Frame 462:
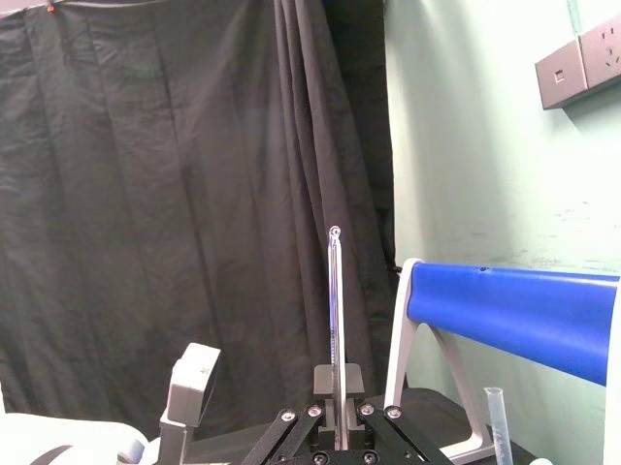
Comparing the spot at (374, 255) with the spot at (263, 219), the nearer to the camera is the spot at (374, 255).
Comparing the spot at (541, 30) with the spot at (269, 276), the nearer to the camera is the spot at (541, 30).
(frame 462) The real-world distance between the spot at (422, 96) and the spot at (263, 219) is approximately 583 millimetres.
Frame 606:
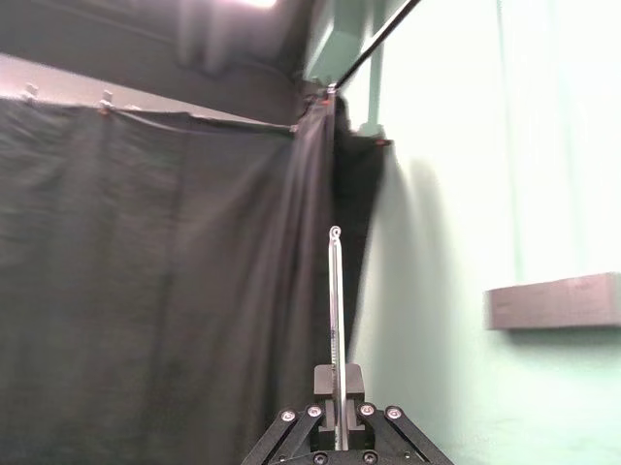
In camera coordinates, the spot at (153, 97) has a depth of 2930 millimetres.
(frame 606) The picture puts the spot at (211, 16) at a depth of 2990 millimetres.
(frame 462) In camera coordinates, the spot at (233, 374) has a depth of 1147 millimetres.
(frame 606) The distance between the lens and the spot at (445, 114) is 1150 millimetres.
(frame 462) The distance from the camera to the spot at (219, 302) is 1148 millimetres.
